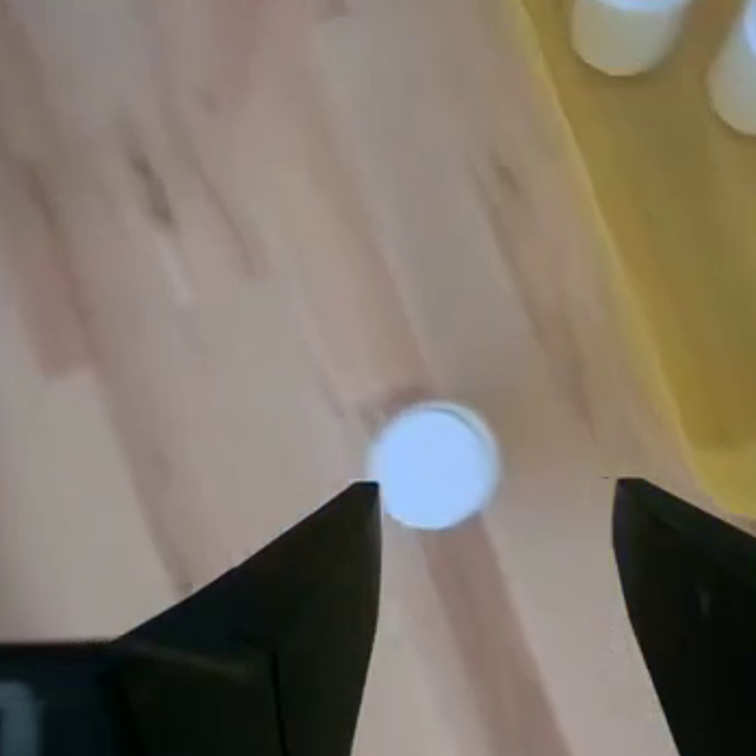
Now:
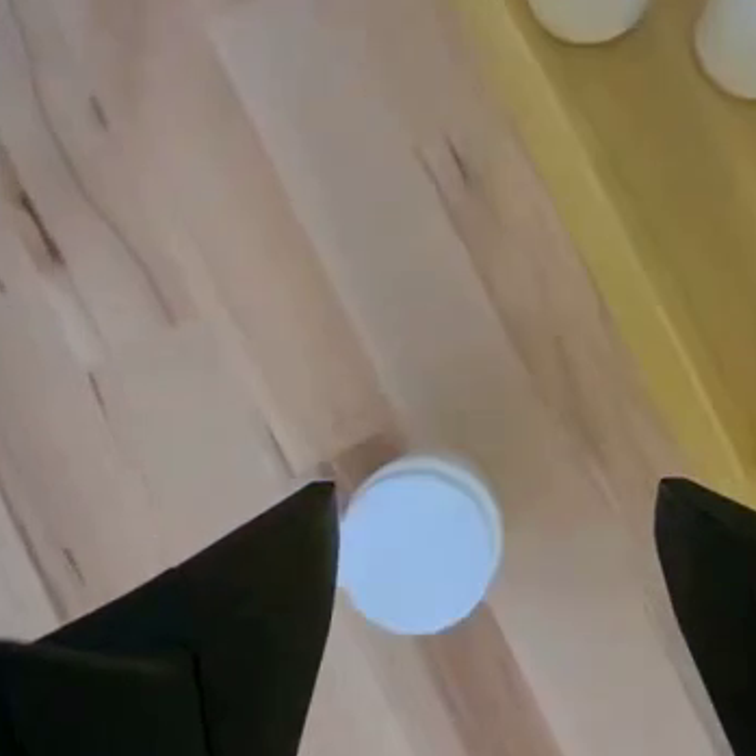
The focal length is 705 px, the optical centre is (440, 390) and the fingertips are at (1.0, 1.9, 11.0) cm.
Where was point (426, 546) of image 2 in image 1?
[437, 464]
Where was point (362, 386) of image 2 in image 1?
[401, 343]
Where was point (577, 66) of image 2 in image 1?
[604, 94]
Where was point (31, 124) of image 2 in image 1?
[155, 104]
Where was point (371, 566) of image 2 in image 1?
[395, 475]
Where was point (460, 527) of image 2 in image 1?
[466, 453]
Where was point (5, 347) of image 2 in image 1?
[119, 283]
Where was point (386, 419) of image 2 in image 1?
[418, 369]
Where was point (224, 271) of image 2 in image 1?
[297, 238]
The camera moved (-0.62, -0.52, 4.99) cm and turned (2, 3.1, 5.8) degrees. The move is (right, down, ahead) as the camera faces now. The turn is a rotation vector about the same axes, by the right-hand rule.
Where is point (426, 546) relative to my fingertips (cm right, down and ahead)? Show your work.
In image 1: (437, 464)
Lens distortion: small
Without the rotation = (437, 464) rotated by (-2, -3.1, -5.8) degrees = (408, 491)
Parallax in y = 491 - 546 = -55 px
Pixels from centre = 491 - 390 = 101 px
Depth = (focal length · move down - pixels from centre · move ahead) / parallax = (705 · (-0.52) - 101 · 4.99) / (-55) = (-366.6 - 503.99) / (-55) = -870.59 / (-55) = 15.8 cm
Right of the camera = (x - centre x) · depth / focal length = (426 - 440) · 15.8 / 705 = -0.3 cm
Down from the camera = (y - centre y) · depth / focal length = (546 - 390) · 15.8 / 705 = 3.5 cm
Offset = (right, down, depth) - fingertips = (-0.3, 3.5, 15.8) - (1.0, 1.9, 11.0) = (-1.3, 1.6, 4.8) cm
Is that point where the fingertips would close? no
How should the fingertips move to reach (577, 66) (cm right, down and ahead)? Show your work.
In image 1: (604, 94)
Lens distortion: small
Without the rotation = (604, 94) rotated by (-2, -3.1, -5.8) degrees = (534, 113)
Parallax in y = 113 - 66 = 47 px
Pixels from centre = 113 - 390 = -277 px
Depth = (focal length · move down - pixels from centre · move ahead) / parallax = (705 · (-0.52) - (-277) · 4.99) / 47 = (-366.6 - (-1382.23)) / 47 = 1015.63 / 47 = 21.6 cm
Right of the camera = (x - centre x) · depth / focal length = (577 - 440) · 21.6 / 705 = 4.2 cm
Down from the camera = (y - centre y) · depth / focal length = (66 - 390) · 21.6 / 705 = -9.9 cm
Offset = (right, down, depth) - fingertips = (4.2, -9.9, 21.6) - (1.0, 1.9, 11.0) = (3.2, -11.8, 10.6) cm
Is that point where the fingertips would close? no
